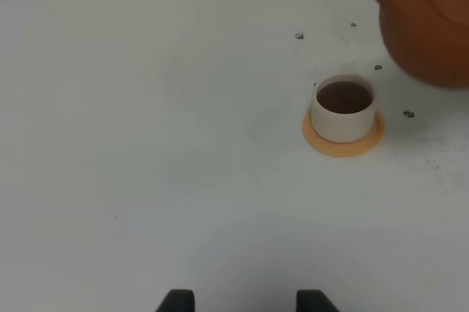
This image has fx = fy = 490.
[INFO] width of the teacup: 53 mm
[INFO] the white table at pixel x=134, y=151 camera distance: 460 mm
